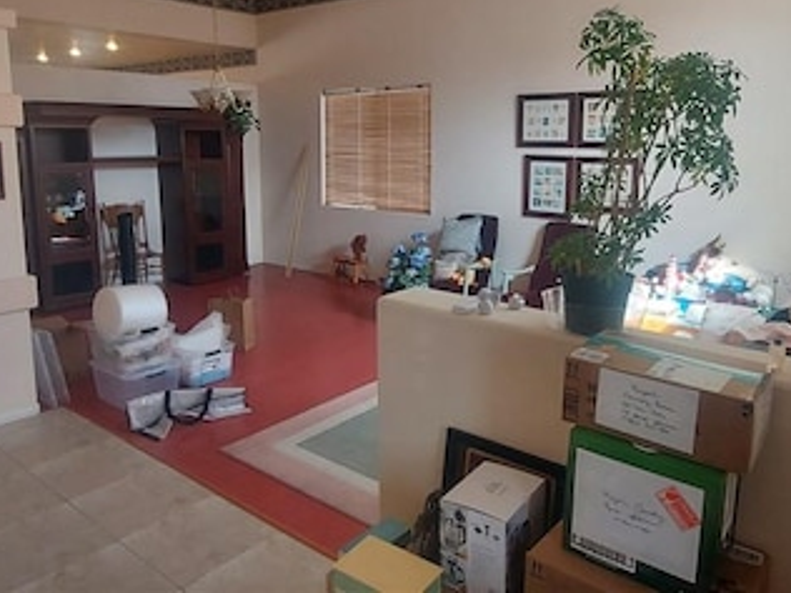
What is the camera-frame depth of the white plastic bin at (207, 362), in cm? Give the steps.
Edge pixels: (180, 374), (234, 360)
Real size across the line of sight ≈ 34.0 cm
Size in pixels = √((234 − 180)² + (374 − 360)²) = 56 px
Focal length ≈ 640 px
Depth = focal length × real size ÷ size in pixels = 640 × 34.0 ÷ 56 = 388.6 cm
